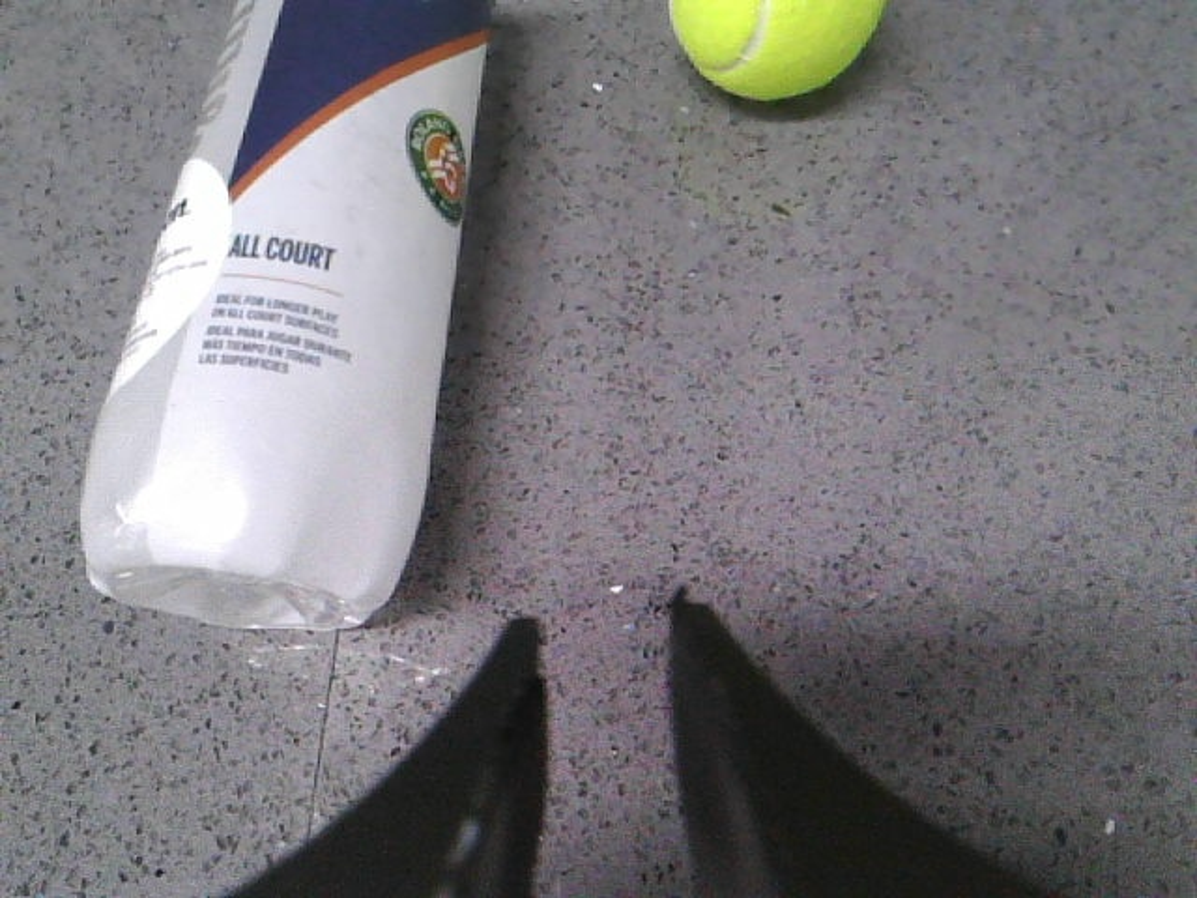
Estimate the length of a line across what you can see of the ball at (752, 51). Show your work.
Physical span ~ 5.6 cm
Endpoints: (683, 51), (863, 51)
Span in the image = 863 - 683 = 180 px
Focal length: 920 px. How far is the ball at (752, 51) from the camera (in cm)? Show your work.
Depth = focal length * physical span / span in the image = 920 * 5.6 / 180 = 28.6 cm
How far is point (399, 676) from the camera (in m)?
0.239
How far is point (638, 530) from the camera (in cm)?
25.2
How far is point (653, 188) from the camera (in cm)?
30.3
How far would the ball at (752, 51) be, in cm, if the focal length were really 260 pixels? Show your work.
Depth = focal length * physical span / span in the image = 260 * 5.6 / 180 = 8.1 cm
